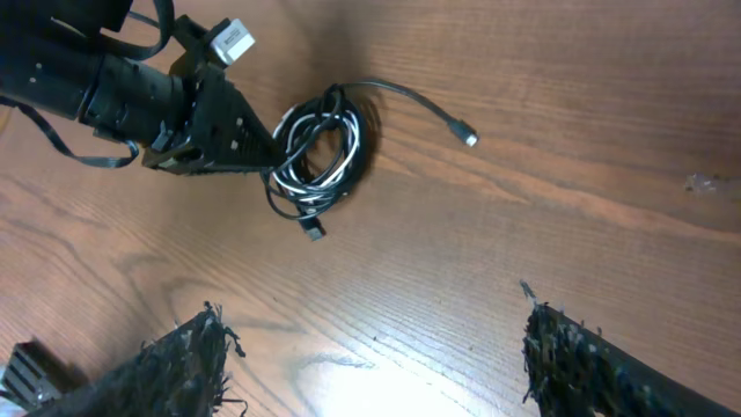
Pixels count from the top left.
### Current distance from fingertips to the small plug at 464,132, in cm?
Approx. 28.9 cm

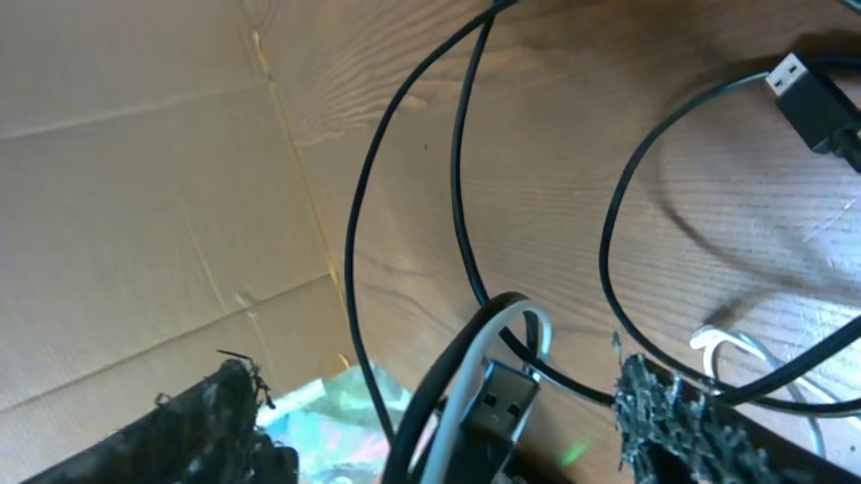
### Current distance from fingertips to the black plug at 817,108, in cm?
Approx. 17.9 cm

